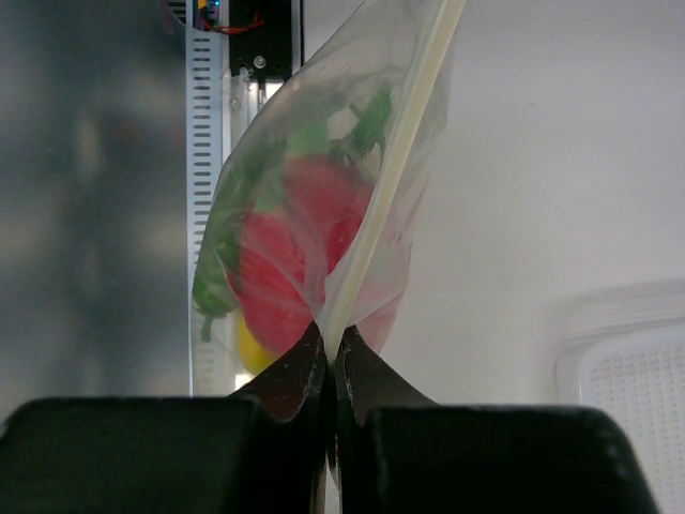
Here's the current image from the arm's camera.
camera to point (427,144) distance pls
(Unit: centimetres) 48.7 cm
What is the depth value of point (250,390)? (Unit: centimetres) 7.9 cm
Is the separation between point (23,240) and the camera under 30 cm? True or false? false
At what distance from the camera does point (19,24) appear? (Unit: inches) 18.0 in
